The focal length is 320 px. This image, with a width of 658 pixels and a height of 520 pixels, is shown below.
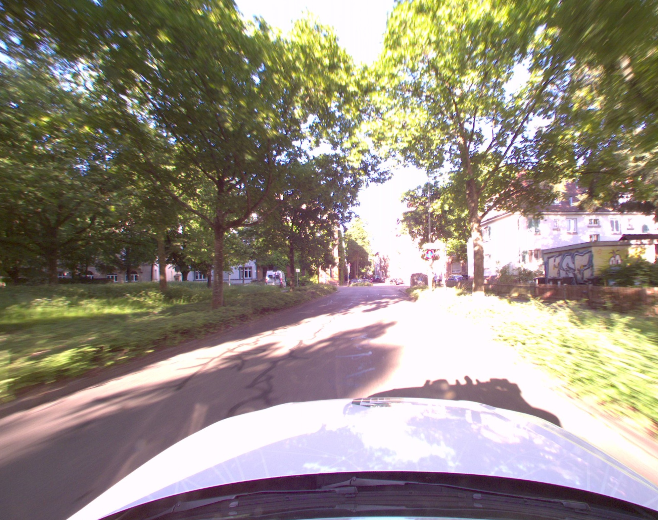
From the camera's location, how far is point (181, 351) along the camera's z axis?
8006mm

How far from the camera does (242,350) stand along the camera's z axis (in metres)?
7.67

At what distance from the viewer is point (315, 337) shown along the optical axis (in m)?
8.51

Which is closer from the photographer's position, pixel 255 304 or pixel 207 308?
pixel 207 308

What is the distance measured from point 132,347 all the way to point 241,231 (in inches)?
756

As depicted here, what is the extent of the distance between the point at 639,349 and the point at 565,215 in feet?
96.3

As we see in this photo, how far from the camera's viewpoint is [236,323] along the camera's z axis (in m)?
11.4

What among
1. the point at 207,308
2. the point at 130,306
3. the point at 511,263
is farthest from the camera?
the point at 511,263

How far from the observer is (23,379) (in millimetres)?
5028

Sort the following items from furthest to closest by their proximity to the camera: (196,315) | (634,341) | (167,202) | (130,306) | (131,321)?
(130,306), (167,202), (196,315), (131,321), (634,341)

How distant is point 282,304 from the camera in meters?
16.2

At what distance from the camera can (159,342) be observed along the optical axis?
7.72 m

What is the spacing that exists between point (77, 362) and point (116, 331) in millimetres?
1510

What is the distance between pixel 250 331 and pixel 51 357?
17.5 feet

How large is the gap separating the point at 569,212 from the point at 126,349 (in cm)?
3231

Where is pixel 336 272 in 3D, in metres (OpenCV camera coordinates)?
(1.83, 2.40, 59.60)

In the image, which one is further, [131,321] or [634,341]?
[131,321]

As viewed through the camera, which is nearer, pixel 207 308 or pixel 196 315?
pixel 196 315

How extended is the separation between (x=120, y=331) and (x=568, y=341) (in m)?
8.19

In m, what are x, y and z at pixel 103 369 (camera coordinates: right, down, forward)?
(-3.79, 1.88, 6.03)

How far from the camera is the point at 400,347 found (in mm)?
6761

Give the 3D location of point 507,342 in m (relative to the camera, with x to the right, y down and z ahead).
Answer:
(3.68, 1.67, 6.07)

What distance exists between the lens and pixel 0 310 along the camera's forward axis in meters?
12.4
